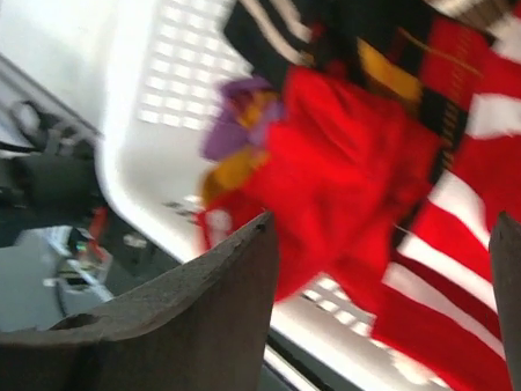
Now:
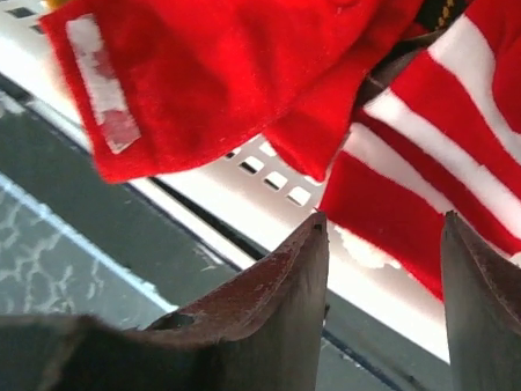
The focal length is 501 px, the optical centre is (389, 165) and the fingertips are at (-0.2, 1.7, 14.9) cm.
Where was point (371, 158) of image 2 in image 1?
[409, 290]
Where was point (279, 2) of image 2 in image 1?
[334, 182]
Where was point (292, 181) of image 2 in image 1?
[356, 317]
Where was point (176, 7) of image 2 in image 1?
[275, 195]
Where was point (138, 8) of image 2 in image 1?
[252, 200]
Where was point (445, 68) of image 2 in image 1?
[447, 212]
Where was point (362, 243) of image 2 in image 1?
[410, 362]
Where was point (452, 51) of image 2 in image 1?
[448, 198]
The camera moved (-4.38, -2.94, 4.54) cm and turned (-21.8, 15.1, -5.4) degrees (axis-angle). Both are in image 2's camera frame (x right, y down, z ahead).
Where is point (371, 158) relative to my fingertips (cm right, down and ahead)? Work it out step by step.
In image 1: (409, 290)
Lens distortion: small
Without the rotation = (409, 290) rotated by (21.8, -15.1, 5.4) degrees = (272, 91)
Shift in x = 272 - 371 = -99 px
Pixels from centre = 272 - 389 = -117 px
Depth = (focal length × move right - pixels from centre × move ahead) / shift = (501 × (-4.38) - (-117) × 4.54) / (-99) = (-2194.38 - (-531.18)) / (-99) = -1663.2 / (-99) = 16.8 cm
Right of the camera = (x - centre x) × depth / focal length = (371 - 389) × 16.8 / 501 = -0.6 cm
Down from the camera = (y - centre y) × depth / focal length = (158 - 165) × 16.8 / 501 = -0.2 cm
Offset = (right, down, depth) - fingertips = (-0.6, -0.2, 16.8) - (-0.2, 1.7, 14.9) = (-0.4, -1.9, 1.9) cm
Between the fingers? no
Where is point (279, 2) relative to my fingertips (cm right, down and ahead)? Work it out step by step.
In image 1: (334, 182)
Lens distortion: small
Without the rotation = (334, 182) rotated by (21.8, -15.1, 5.4) degrees = (191, -36)
Shift in x = 191 - 279 = -88 px
Pixels from centre = 191 - 389 = -198 px
Depth = (focal length × move right - pixels from centre × move ahead) / shift = (501 × (-4.38) - (-198) × 4.54) / (-88) = (-2194.38 - (-898.92)) / (-88) = -1295.46 / (-88) = 14.7 cm
Right of the camera = (x - centre x) × depth / focal length = (279 - 389) × 14.7 / 501 = -3.2 cm
Down from the camera = (y - centre y) × depth / focal length = (2 - 165) × 14.7 / 501 = -4.8 cm
Offset = (right, down, depth) - fingertips = (-3.2, -4.8, 14.7) - (-0.2, 1.7, 14.9) = (-3.0, -6.5, -0.2) cm
Between the fingers? no
